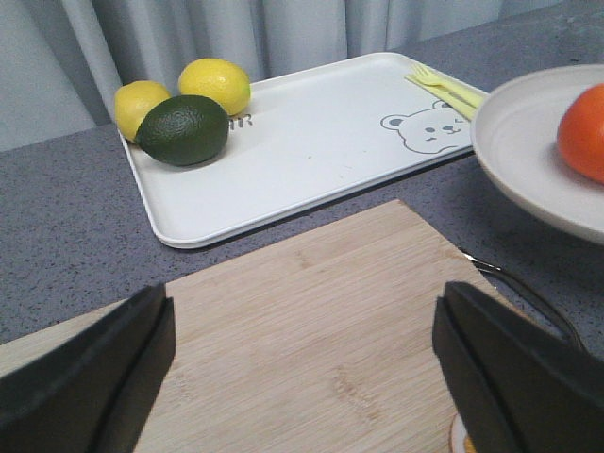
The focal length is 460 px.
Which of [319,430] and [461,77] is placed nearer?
[319,430]

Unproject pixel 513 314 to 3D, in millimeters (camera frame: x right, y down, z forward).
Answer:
(41, 21, 90)

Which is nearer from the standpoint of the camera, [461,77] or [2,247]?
[2,247]

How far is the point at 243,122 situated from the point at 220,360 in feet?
1.065

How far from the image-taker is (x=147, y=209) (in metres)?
0.380

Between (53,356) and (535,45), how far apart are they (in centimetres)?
73.0

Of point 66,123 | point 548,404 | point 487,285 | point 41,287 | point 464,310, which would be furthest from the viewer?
point 66,123

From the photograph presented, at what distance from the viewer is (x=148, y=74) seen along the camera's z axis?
579 mm

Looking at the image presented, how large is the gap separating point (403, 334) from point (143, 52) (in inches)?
18.31

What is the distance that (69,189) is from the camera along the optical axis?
44.8 centimetres

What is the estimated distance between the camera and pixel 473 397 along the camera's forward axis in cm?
9.5

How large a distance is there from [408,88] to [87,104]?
38.6 cm

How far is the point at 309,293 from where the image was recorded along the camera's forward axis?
295 mm

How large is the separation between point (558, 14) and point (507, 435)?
0.853 meters

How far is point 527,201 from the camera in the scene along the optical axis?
0.884 feet

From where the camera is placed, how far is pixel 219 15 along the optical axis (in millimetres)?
566

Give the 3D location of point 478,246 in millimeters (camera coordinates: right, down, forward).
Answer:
(128, 30, 338)

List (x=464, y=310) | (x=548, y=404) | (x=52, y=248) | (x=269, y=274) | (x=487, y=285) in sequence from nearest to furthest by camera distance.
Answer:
(x=548, y=404) < (x=464, y=310) < (x=487, y=285) < (x=269, y=274) < (x=52, y=248)

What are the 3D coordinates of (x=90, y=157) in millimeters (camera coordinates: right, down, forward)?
(-226, -52, 496)

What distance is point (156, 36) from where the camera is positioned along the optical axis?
55.2 centimetres

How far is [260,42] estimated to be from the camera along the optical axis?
62.4cm

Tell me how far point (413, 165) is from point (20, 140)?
43.5 centimetres

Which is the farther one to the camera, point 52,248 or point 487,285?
point 52,248
